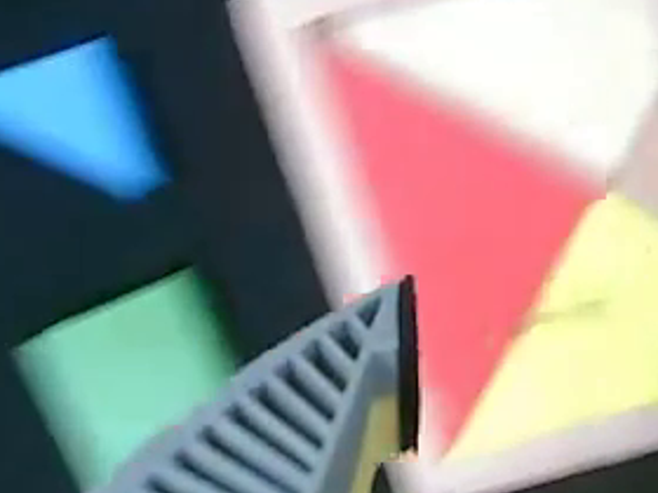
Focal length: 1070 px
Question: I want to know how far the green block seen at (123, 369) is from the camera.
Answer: 0.238 m

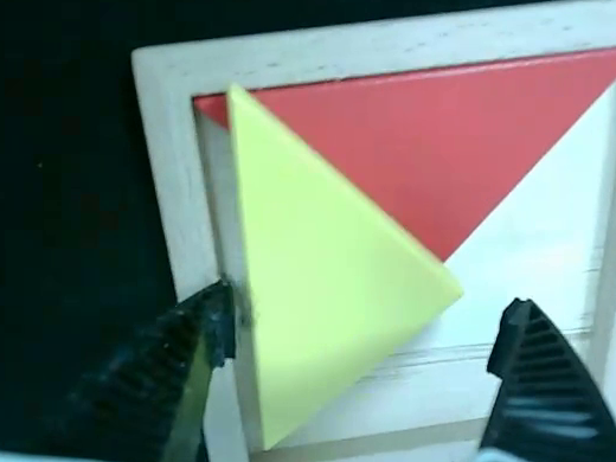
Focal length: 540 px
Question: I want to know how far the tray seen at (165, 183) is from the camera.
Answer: 0.124 m

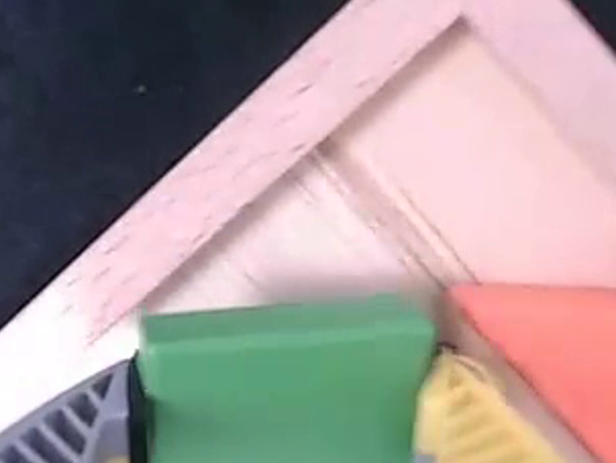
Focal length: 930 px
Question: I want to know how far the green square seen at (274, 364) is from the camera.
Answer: 0.120 m

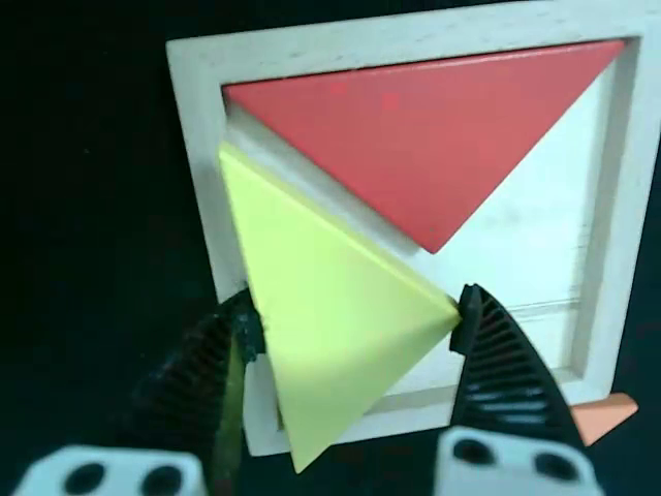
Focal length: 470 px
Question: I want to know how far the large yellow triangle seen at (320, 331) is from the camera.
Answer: 0.115 m

